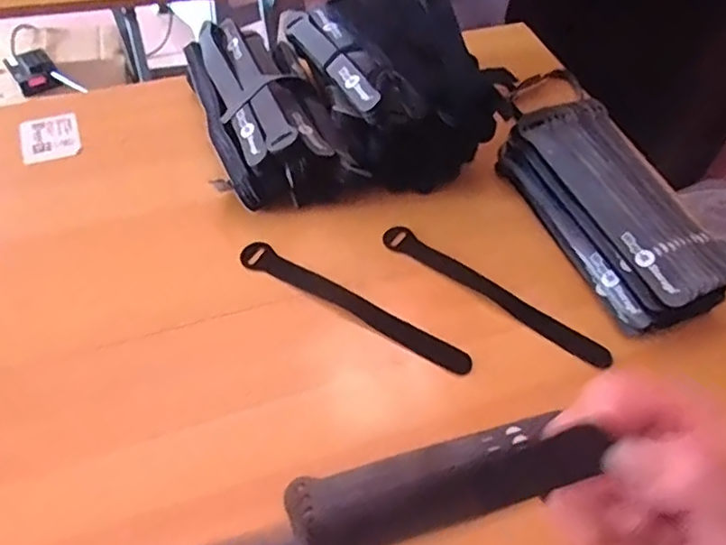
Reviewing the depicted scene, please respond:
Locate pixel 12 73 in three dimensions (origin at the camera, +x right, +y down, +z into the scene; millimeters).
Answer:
(-603, -341, 1061)

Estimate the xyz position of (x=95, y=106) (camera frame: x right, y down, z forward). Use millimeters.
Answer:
(-258, -160, 594)

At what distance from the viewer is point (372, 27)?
1.770ft

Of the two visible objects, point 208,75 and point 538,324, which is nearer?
point 538,324

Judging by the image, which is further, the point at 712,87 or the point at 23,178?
the point at 712,87

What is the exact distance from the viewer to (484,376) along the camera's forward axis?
1.442 feet

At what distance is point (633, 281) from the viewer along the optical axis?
457 millimetres

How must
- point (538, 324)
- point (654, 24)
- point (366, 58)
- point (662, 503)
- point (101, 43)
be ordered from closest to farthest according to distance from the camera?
1. point (662, 503)
2. point (538, 324)
3. point (366, 58)
4. point (101, 43)
5. point (654, 24)

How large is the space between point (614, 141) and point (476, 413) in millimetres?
265

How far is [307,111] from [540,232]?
22.9cm

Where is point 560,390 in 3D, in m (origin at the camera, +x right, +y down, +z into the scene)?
(0.139, 0.083, 0.435)

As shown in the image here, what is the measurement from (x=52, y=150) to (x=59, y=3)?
0.284 metres

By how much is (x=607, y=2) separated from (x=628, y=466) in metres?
1.380

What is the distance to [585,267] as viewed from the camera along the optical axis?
494mm

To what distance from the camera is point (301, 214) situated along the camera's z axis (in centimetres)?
51.9

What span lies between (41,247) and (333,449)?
0.276 m

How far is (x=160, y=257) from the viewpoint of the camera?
48.9 centimetres

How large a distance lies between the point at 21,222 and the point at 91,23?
2.840 feet

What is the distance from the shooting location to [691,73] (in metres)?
1.351

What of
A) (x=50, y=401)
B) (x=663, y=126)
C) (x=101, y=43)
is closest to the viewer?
(x=50, y=401)

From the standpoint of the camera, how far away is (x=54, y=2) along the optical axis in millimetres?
728

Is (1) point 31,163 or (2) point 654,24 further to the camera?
(2) point 654,24

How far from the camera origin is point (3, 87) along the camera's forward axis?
3.530ft
